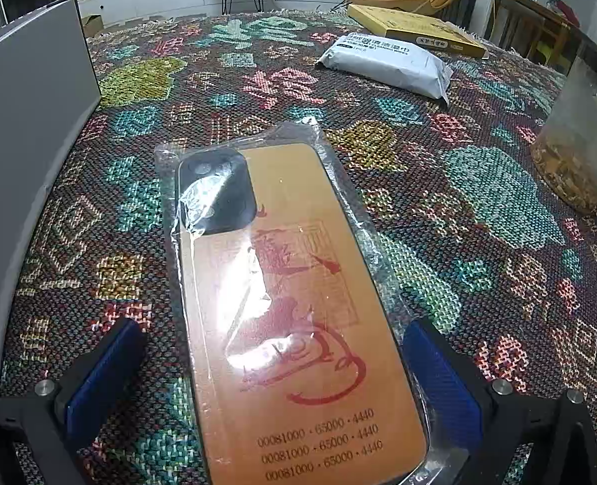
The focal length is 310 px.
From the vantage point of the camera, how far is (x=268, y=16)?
35.1cm

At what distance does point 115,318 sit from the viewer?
0.368 ft

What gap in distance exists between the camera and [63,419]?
49 mm

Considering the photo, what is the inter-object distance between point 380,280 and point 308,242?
1.58 inches

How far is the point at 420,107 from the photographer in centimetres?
22.5

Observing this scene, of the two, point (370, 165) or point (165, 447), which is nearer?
point (165, 447)

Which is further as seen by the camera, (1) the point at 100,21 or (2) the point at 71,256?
(1) the point at 100,21

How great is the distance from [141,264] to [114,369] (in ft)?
0.190

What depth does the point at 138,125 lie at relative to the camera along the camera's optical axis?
0.613 ft

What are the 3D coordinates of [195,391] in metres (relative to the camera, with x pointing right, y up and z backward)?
(-0.033, -0.050, -0.089)

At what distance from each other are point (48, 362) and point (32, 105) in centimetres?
14.6

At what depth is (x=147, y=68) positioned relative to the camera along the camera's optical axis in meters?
0.247

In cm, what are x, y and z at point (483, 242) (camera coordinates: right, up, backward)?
(10.4, -0.1, -15.2)

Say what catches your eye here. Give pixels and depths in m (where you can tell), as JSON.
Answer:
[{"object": "patterned woven bench", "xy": [492, 239], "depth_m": 0.153}, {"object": "clear plastic sleeve", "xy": [292, 319]}]

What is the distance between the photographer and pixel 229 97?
0.695ft

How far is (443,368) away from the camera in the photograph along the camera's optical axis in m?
0.084

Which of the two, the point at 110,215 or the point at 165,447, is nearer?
the point at 165,447

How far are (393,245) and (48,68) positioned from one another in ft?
0.775
